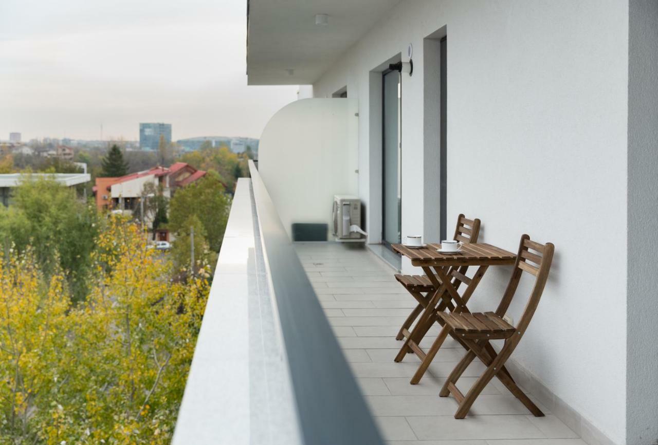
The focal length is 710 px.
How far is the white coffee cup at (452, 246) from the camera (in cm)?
411.7
